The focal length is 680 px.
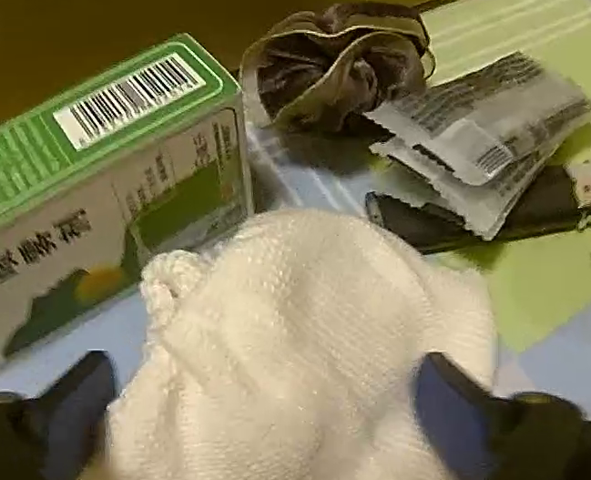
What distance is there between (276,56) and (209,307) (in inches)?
4.06

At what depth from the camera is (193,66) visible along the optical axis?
0.562 feet

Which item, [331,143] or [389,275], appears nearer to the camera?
[389,275]

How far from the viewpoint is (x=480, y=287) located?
16.9 centimetres

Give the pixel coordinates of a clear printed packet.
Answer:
(478, 143)

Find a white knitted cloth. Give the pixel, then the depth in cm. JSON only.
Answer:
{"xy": [305, 352], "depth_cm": 13.4}

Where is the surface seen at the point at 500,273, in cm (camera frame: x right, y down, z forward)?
(6.2, 1.1, 20.0)

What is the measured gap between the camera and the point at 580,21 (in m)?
0.268

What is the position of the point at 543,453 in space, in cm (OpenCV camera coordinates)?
(3.4, 2.9, 8.5)

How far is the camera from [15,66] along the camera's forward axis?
0.189 metres

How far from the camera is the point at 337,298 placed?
0.486 ft

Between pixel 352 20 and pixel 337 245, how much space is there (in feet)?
0.251

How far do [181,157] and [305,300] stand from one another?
5.4 cm

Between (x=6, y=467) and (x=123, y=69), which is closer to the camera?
(x=6, y=467)

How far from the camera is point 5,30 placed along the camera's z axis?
17.7 centimetres

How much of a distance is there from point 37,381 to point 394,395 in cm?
10.1

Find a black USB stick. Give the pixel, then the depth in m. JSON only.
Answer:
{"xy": [522, 207], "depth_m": 0.200}

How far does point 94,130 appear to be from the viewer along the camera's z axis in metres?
0.160

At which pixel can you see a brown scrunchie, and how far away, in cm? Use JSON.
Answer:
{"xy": [332, 61], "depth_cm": 20.0}

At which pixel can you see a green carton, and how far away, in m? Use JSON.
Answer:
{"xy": [32, 207], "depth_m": 0.150}

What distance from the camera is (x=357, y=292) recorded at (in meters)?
0.152

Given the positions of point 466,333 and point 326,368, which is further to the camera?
point 466,333
